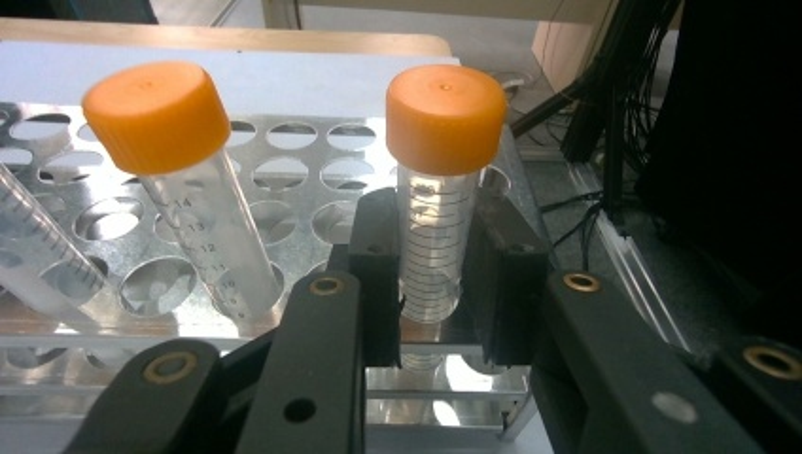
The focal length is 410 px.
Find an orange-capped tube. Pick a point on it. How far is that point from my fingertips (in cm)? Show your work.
Where the fingertips would meet: pixel (433, 250), depth ≈ 11.2 cm
Orange-capped tube: pixel (154, 112), depth ≈ 6.5 cm
Forward = object depth - fingertip depth = 6.5 - 11.2 = -4.7 cm
Right of the fingertips ≈ -4.8 cm
Down from the fingertips ≈ -2.5 cm
Straight-line distance = √(forward² + right² + down²) = √((-4.7)² + (-4.8)² + (-2.5)²) = 7.2 cm
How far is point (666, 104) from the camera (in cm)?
107.5
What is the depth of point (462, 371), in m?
0.112
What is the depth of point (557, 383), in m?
0.070
